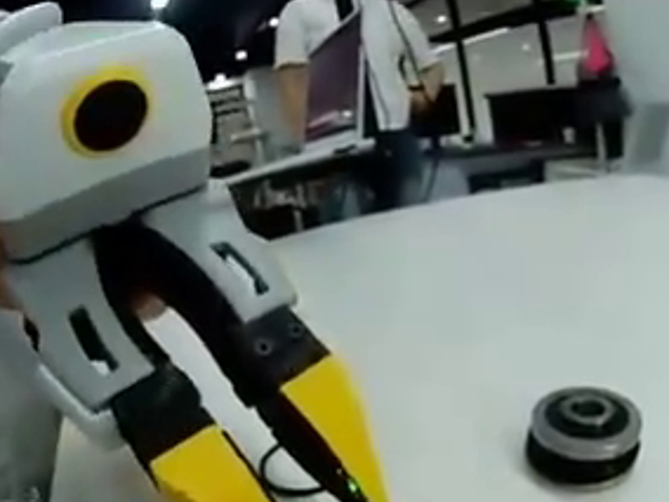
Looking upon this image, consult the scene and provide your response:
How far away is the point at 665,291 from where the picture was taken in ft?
0.986

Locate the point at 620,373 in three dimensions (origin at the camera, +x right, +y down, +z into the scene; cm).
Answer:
(13.7, 5.2, 20.5)

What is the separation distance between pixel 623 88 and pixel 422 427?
236.1cm

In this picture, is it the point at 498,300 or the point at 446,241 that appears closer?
the point at 498,300

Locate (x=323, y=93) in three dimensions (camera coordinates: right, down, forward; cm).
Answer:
(-2.3, -30.1, 90.9)

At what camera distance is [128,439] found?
0.112 metres

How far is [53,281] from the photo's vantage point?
0.446 ft

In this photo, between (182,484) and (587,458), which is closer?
(182,484)

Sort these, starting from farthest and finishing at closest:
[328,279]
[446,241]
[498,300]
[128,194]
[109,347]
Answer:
[446,241] > [328,279] > [498,300] > [128,194] > [109,347]

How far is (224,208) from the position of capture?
0.173m

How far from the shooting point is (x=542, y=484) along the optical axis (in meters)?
0.146

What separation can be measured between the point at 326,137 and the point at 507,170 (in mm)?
1389

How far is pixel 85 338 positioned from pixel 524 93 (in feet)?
10.292

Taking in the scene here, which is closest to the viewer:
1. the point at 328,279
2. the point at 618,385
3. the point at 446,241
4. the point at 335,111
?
the point at 618,385

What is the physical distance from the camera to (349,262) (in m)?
0.491

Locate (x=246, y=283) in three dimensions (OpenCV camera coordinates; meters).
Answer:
(-0.027, 0.010, 0.153)

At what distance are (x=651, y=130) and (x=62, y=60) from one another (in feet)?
7.131

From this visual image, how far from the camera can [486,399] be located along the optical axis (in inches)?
8.17

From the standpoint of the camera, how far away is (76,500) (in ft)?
0.594

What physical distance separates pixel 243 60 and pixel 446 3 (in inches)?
78.05

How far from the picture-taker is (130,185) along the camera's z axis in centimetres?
15.0

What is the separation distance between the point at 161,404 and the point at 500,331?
214 mm
